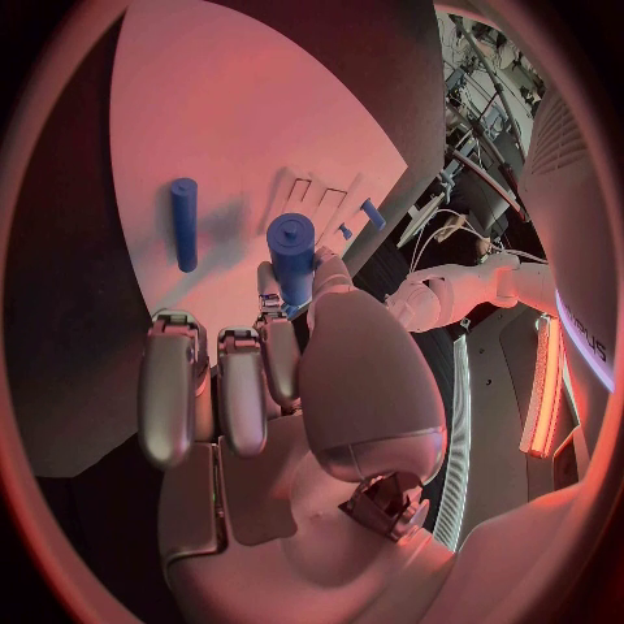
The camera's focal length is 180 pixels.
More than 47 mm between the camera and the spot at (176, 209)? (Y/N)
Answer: Y.
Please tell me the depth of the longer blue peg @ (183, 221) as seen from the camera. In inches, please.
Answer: Roughly 3.0 in.
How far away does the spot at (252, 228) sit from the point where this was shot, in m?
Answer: Roughly 0.143 m.
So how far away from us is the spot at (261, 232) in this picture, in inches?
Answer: Roughly 6.1 in.
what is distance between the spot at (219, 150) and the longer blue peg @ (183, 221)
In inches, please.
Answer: Roughly 1.5 in.
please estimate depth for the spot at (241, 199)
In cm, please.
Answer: Roughly 11.2 cm.
